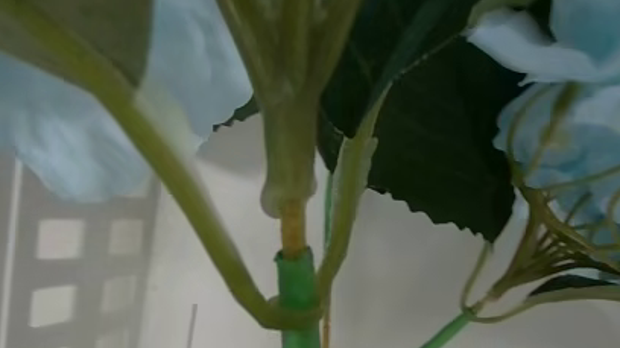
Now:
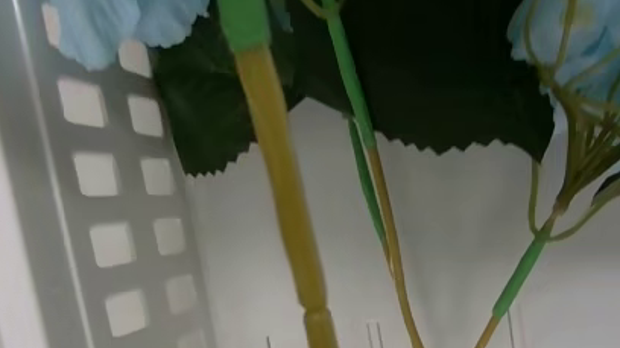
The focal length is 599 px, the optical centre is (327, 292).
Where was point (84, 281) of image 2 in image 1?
[24, 197]
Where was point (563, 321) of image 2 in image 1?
out of view
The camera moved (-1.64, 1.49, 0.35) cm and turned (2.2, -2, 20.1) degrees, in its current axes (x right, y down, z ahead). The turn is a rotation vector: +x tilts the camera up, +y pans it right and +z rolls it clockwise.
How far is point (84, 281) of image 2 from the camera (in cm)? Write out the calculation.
Same point in image 1: (24, 197)
Lens distortion: small
Without the rotation = (24, 197) rotated by (-2.2, 2, -20.1) degrees = (40, 325)
Disparity in x = 40 − 84 = -44 px
Pixels from centre = 40 − 327 = -287 px
Depth = (focal length × move right − pixels from centre × move ahead) / disparity = (599 × (-1.64) − (-287) × 0.35) / (-44) = (-982.36 − (-100.45)) / (-44) = -881.91 / (-44) = 20.0 cm
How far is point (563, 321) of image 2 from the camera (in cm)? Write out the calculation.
Same point in image 1: out of view, so can't triangulate
Depth by eye ≈ 24.7 cm
